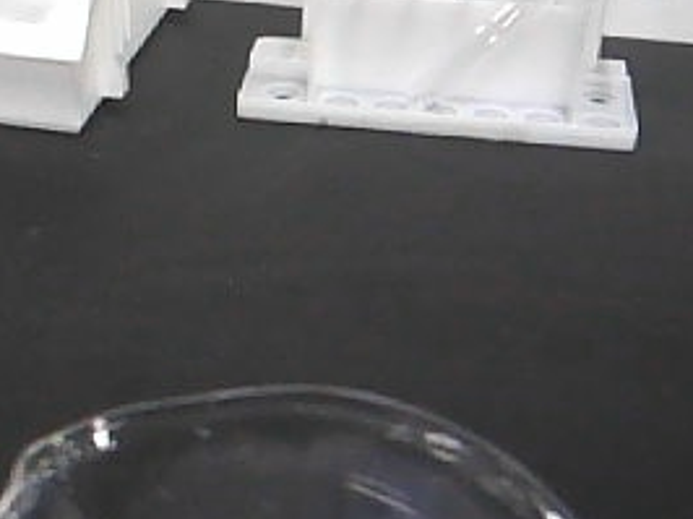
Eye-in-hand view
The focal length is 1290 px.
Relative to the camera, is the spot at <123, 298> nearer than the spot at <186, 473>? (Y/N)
N

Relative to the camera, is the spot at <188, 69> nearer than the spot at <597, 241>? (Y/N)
N

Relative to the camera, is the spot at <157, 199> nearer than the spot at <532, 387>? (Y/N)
N

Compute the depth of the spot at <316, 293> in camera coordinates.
57.2 centimeters

